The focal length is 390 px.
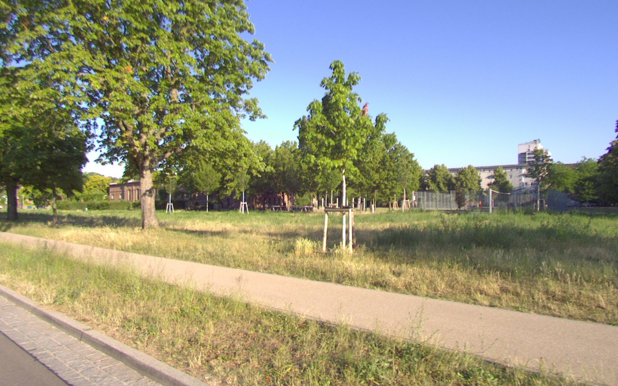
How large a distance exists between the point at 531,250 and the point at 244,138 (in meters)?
10.2

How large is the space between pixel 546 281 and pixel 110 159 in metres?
17.7

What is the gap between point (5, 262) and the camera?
1043 cm

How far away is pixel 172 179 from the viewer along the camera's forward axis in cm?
1651

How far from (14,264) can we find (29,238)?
966 centimetres

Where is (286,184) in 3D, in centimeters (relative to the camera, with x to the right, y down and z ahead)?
(-308, -111, 5302)

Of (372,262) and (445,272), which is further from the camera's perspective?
(372,262)

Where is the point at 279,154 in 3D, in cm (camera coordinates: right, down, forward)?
(-414, -521, 5432)

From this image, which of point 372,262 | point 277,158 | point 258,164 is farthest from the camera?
point 277,158

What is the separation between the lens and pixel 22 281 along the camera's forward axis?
7.98m

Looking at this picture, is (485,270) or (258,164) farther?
(258,164)

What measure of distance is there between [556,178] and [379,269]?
1016 inches

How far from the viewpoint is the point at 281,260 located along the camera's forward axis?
935cm

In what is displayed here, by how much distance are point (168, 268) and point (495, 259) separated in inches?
302

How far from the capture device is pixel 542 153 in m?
28.4

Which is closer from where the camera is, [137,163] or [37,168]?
[137,163]

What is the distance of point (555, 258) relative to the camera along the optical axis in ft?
28.4

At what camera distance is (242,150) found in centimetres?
1345

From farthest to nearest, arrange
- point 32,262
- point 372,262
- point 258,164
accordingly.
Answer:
point 258,164 → point 32,262 → point 372,262

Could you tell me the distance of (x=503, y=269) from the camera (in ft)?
22.8

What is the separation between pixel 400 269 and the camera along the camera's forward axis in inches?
299

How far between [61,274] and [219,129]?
6.81 meters

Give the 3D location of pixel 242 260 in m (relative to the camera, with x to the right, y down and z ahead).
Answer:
(-1.57, 1.54, 9.03)
